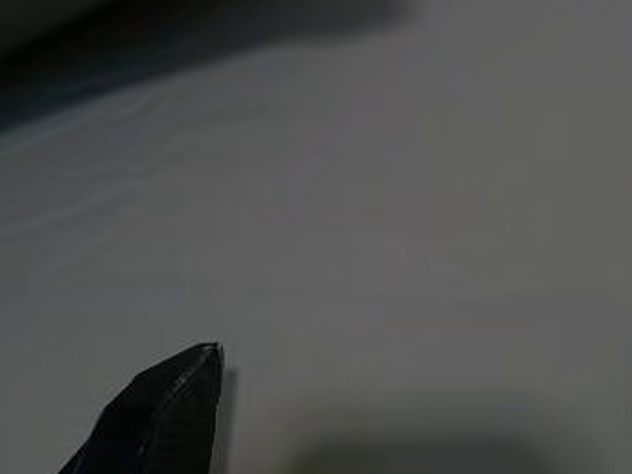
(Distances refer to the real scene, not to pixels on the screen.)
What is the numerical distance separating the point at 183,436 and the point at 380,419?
0.104 feet

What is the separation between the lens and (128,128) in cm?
17.2

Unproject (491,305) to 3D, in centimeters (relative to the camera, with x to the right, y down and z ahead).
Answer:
(2.8, 1.1, 11.7)

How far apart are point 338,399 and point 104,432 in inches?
1.63

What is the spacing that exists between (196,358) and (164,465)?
2.2cm

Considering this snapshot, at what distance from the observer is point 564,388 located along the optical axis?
106 mm

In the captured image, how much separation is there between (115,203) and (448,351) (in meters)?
0.081

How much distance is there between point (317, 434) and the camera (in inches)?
4.38

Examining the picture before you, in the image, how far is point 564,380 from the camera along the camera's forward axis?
0.107 meters

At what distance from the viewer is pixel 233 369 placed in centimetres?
12.1

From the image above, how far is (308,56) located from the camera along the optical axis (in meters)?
0.169

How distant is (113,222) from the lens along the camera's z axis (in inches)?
6.18

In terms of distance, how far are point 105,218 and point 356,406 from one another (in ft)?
0.240

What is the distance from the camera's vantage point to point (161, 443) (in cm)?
8.4

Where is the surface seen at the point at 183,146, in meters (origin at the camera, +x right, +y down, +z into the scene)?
(-0.028, -0.019, 0.164)

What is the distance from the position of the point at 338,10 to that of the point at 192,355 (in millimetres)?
99

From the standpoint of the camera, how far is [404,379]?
113mm

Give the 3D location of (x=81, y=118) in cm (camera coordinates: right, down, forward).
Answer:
(-5.3, -2.7, 17.8)
